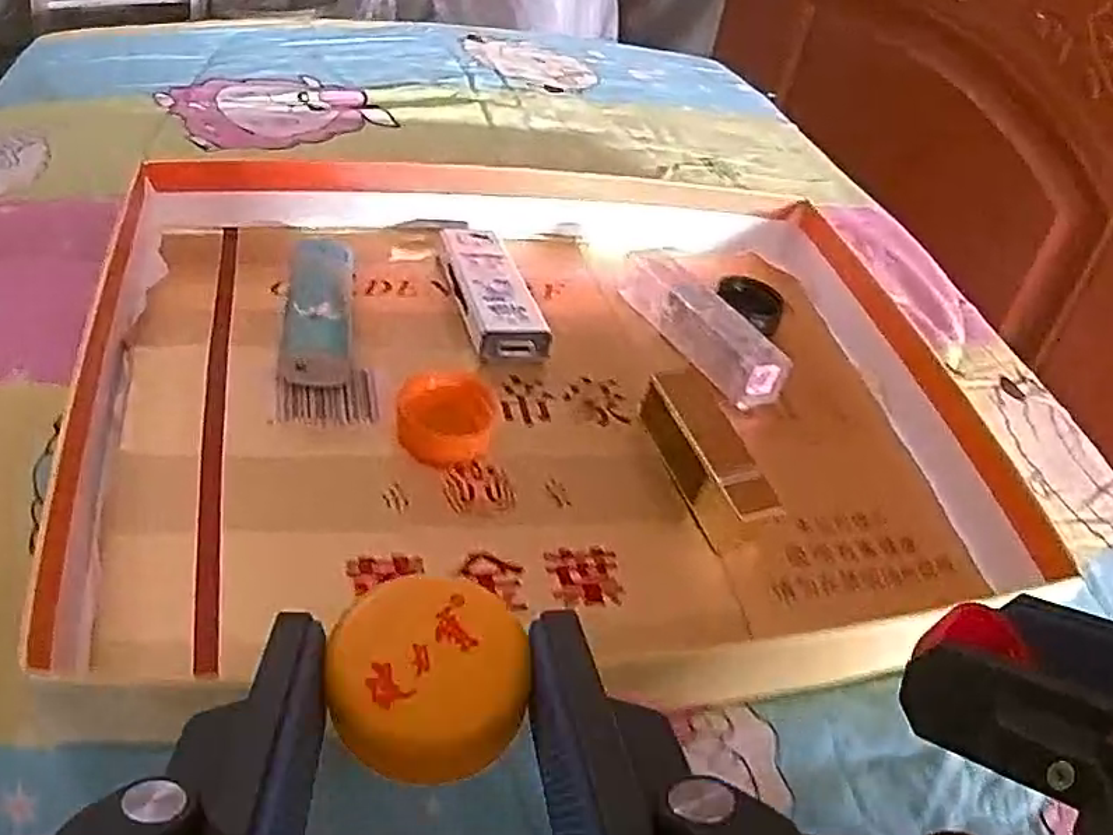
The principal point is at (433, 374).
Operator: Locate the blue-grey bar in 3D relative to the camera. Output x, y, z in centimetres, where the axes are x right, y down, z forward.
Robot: [-3.8, -3.4, 28.0]
